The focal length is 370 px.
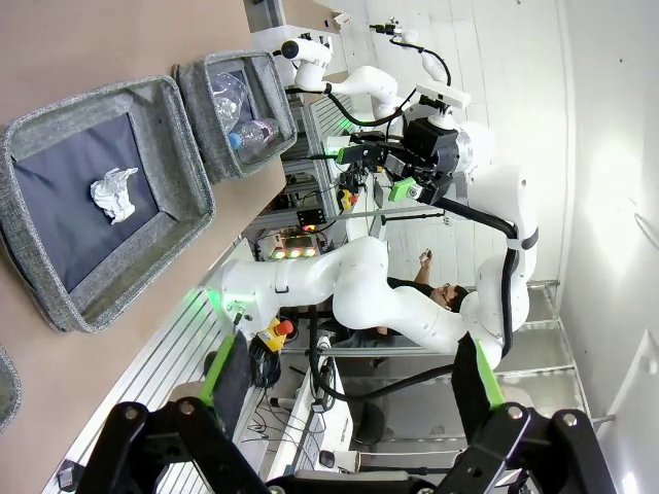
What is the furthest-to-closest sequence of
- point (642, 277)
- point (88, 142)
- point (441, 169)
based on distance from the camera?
point (642, 277)
point (441, 169)
point (88, 142)

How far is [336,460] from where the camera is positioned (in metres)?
1.237

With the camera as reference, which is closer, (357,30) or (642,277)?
(642,277)

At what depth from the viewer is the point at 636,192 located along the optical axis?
1.846 m

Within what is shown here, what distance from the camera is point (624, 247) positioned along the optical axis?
2.071 m

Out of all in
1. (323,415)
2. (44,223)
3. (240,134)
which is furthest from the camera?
(323,415)

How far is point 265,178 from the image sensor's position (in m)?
0.856

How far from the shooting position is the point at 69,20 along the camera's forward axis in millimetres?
319

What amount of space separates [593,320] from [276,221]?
268.2 centimetres

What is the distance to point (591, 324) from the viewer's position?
264.5cm

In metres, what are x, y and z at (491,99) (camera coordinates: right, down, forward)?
(1.407, -1.369, 2.952)

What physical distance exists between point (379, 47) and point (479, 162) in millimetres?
2946

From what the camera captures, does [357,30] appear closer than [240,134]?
No

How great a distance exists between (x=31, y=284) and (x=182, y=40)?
1.608 ft

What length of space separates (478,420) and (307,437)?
3.572ft

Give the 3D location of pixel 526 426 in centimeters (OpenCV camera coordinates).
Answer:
(5.4, 4.9, 8.8)

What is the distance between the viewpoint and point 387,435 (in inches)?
108.20

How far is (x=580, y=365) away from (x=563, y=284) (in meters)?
0.893

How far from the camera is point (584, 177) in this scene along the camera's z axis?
8.862 feet

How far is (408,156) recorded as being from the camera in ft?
1.634

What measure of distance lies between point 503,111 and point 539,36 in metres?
0.806

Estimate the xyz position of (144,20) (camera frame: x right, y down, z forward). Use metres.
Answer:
(-0.299, -0.367, 0.456)

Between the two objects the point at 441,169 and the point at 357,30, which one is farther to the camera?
the point at 357,30
